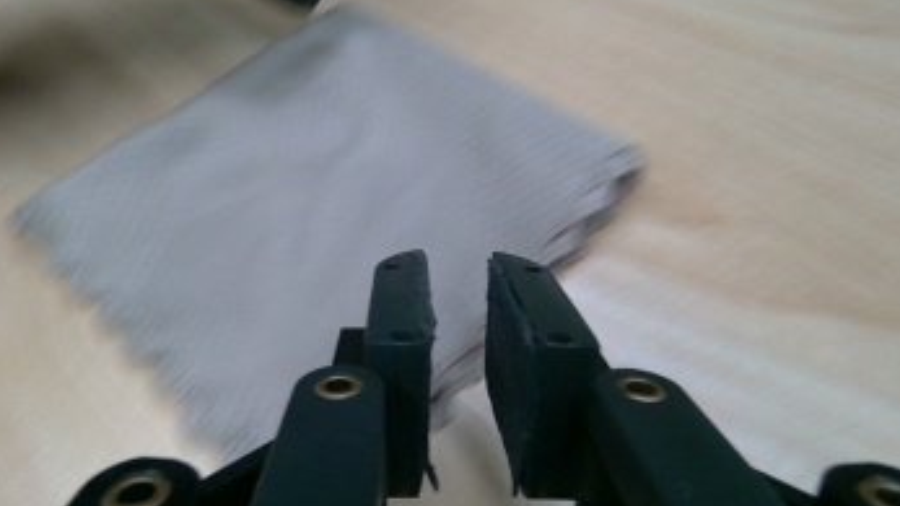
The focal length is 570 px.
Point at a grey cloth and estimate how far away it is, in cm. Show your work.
Pixel: (356, 151)
Endpoints: (149, 356), (541, 104)
Apparent span = √((541 - 149)² + (356 - 104)²) = 466 px
True span ≈ 13.2 cm
Depth = focal length · true span / apparent span = 570 · 13.2 / 466 = 16.1 cm
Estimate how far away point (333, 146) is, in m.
0.171
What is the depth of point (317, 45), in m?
0.198
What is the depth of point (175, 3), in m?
0.224
